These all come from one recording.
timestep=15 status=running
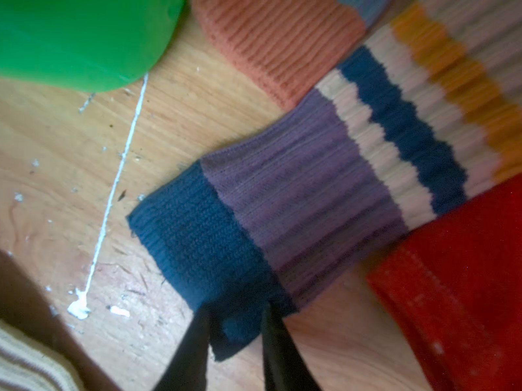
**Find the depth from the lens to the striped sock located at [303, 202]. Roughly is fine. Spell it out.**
Nine centimetres.

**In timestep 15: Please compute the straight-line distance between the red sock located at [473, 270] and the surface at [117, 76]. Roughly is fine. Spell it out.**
Fourteen centimetres.

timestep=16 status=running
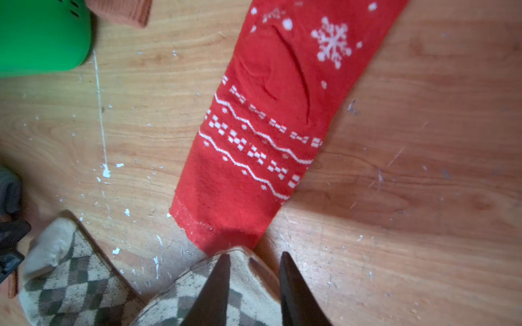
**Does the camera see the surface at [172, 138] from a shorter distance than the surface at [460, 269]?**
No.

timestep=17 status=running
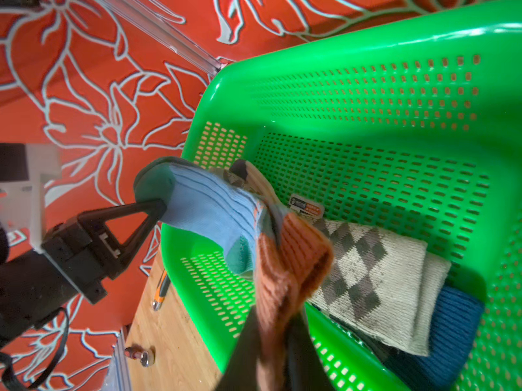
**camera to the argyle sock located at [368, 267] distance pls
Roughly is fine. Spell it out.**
Eighteen centimetres.

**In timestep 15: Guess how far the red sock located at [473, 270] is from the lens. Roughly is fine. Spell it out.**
Eight centimetres.

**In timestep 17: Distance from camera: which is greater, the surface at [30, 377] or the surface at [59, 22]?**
The surface at [30, 377].

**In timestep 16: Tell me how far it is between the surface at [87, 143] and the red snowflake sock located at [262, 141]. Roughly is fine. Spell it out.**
Twenty centimetres.

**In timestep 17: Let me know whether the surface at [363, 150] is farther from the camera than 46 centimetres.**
No.

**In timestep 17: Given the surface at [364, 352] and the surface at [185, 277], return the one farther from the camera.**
The surface at [185, 277].

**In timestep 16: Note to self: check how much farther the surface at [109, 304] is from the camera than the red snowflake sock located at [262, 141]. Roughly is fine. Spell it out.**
Six centimetres.

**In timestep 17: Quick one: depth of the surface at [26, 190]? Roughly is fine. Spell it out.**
Twenty centimetres.

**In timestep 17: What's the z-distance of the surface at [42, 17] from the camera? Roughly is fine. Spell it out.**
Forty-one centimetres.

